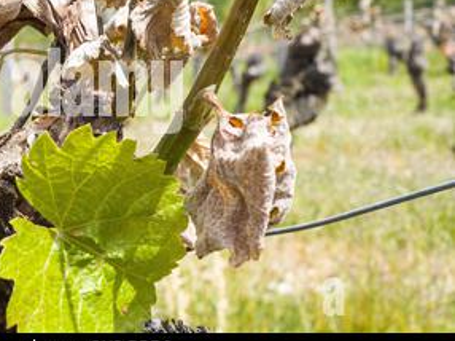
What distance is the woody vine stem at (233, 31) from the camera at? 28.0in.
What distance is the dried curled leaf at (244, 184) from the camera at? 26.4in.
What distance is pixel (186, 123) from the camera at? 28.8in.
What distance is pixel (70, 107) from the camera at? 30.3in.
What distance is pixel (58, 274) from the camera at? 27.2in.
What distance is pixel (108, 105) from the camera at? 29.9in.
